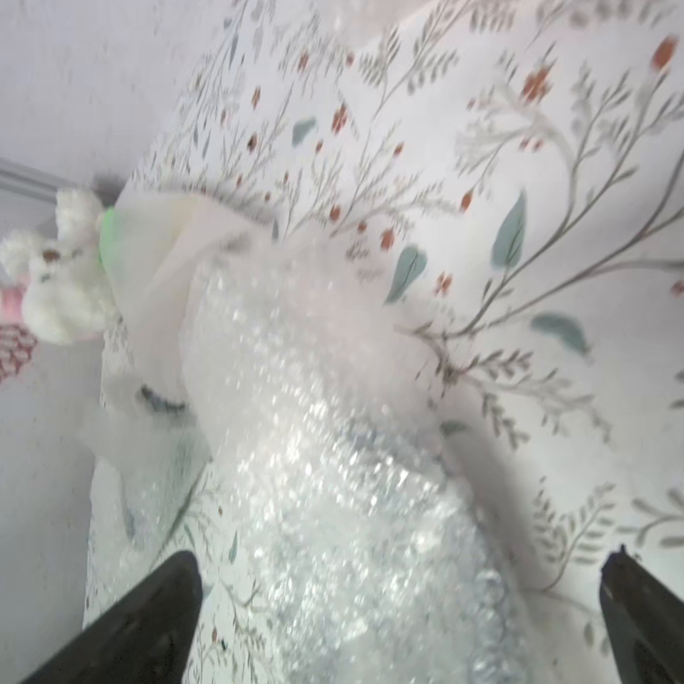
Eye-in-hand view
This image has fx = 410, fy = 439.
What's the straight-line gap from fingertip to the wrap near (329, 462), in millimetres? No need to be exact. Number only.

92

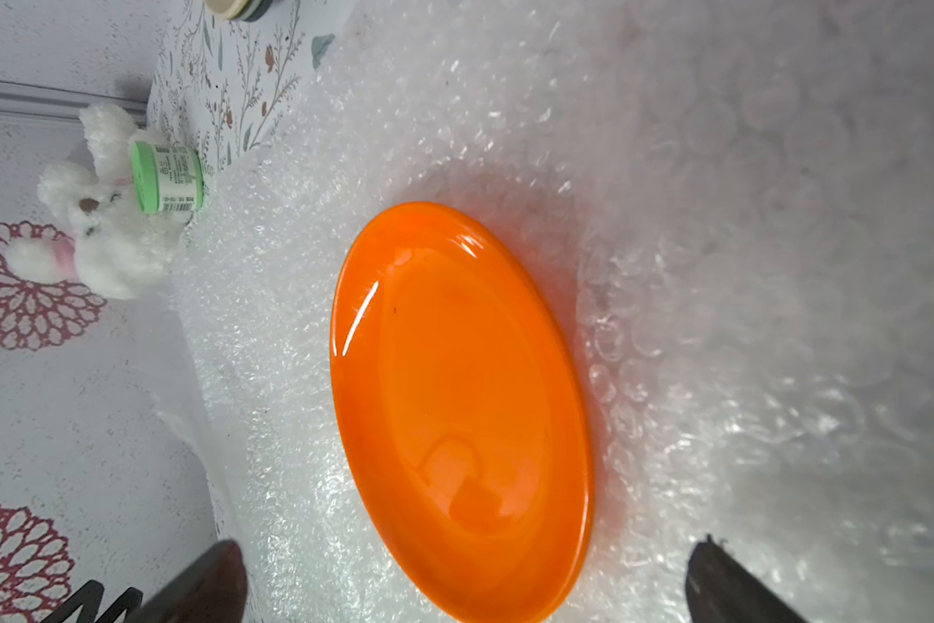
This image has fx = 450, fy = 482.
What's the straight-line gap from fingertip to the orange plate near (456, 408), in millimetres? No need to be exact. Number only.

92

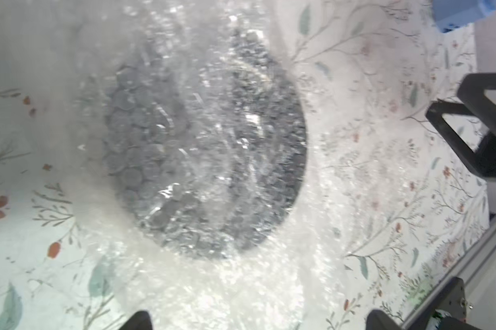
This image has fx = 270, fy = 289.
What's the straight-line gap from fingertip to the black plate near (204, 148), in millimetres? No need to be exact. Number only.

122

